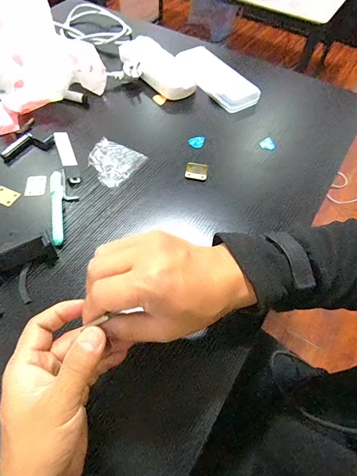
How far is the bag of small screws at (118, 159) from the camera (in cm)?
48.8
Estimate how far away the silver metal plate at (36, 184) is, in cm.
46.2
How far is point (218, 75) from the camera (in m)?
0.58
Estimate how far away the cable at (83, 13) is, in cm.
70.3
